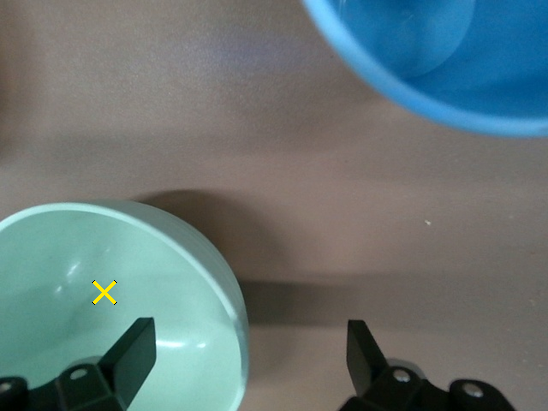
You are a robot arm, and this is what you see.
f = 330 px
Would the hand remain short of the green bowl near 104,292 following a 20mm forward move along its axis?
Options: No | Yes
Yes
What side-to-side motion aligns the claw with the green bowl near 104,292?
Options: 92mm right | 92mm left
92mm left
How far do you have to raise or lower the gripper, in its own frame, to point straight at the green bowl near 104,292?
5mm up
